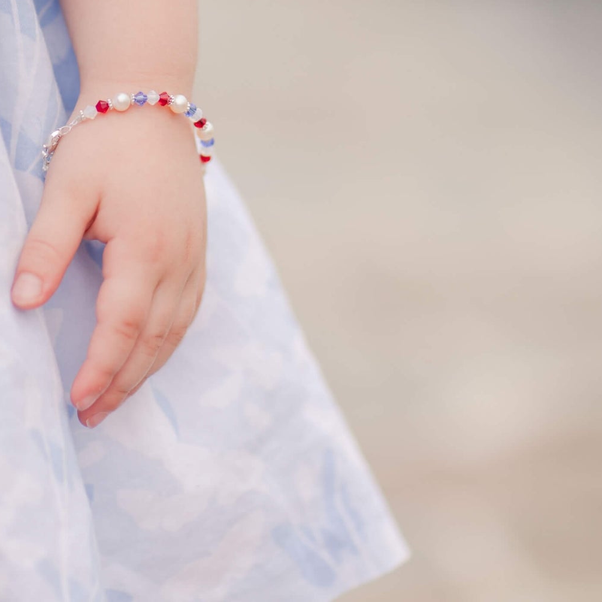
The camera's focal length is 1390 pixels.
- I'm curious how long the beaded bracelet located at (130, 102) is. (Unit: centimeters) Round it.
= 5
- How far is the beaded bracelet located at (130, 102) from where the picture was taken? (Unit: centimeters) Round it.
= 44
